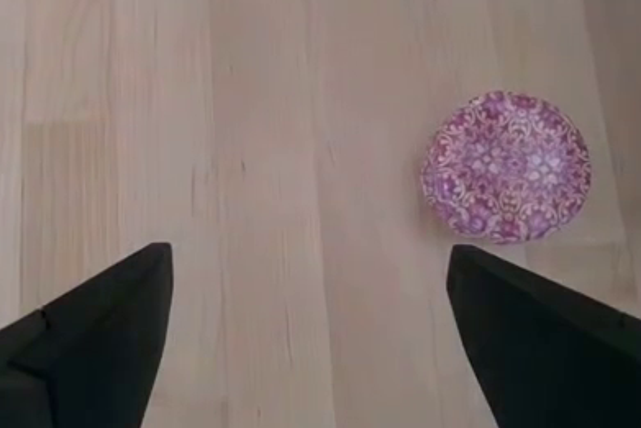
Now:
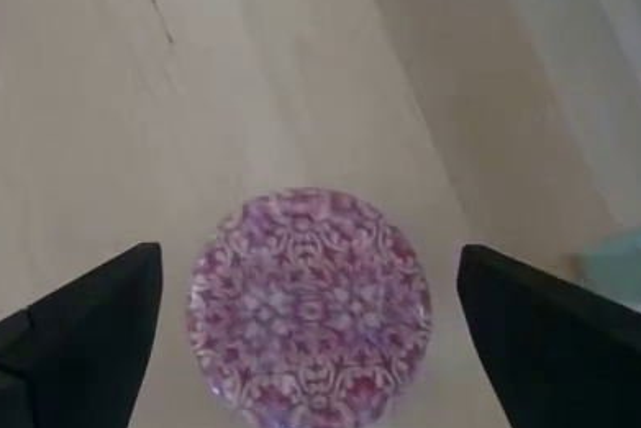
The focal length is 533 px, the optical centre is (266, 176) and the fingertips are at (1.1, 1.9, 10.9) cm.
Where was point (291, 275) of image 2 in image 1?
[507, 140]
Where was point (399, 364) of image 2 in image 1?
[563, 210]
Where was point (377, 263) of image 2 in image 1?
[564, 147]
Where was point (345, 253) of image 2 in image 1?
[544, 136]
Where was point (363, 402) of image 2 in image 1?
[535, 225]
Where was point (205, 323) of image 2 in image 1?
[450, 152]
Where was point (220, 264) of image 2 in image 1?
[466, 122]
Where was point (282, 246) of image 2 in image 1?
[506, 122]
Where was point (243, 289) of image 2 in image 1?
[477, 139]
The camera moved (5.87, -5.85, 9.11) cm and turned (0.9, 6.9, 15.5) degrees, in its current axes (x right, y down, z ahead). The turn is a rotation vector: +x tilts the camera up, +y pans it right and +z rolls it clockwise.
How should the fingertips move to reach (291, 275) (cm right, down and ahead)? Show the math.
Match in image 1: (507, 140)
Lens distortion: small
Without the rotation = (507, 140) rotated by (-0.9, -6.9, -15.5) degrees = (418, 98)
Shift in y = 98 - 275 = -177 px
Pixels from centre = 98 - 176 = -78 px
Depth = (focal length * move down - pixels from centre * move ahead) / shift = (533 * (-5.85) - (-78) * 9.11) / (-177) = (-3118.05 - (-710.58)) / (-177) = -2407.47 / (-177) = 13.6 cm
Right of the camera = (x - centre x) * depth / focal length = (291 - 266) * 13.6 / 533 = 0.6 cm
Down from the camera = (y - centre y) * depth / focal length = (275 - 176) * 13.6 / 533 = 2.5 cm
From the fingertips = (right, down, depth) - fingertips = (0.6, 2.5, 13.6) - (1.1, 1.9, 10.9) = (-0.5, 0.6, 2.7) cm
Between the fingers? no
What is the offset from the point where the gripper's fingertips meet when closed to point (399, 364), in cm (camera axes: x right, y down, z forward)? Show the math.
Match in image 1: (563, 210)
Lens distortion: small
Without the rotation = (563, 210) rotated by (-0.9, -6.9, -15.5) degrees = (484, 148)
Shift in y = 148 - 364 = -216 px
Pixels from centre = 148 - 176 = -28 px
Depth = (focal length * move down - pixels from centre * move ahead) / shift = (533 * (-5.85) - (-28) * 9.11) / (-216) = (-3118.05 - (-255.08)) / (-216) = -2862.97 / (-216) = 13.3 cm
Right of the camera = (x - centre x) * depth / focal length = (399 - 266) * 13.3 / 533 = 3.3 cm
Down from the camera = (y - centre y) * depth / focal length = (364 - 176) * 13.3 / 533 = 4.7 cm
From the fingertips = (right, down, depth) - fingertips = (3.3, 4.7, 13.3) - (1.1, 1.9, 10.9) = (2.2, 2.8, 2.4) cm
Between the fingers? no
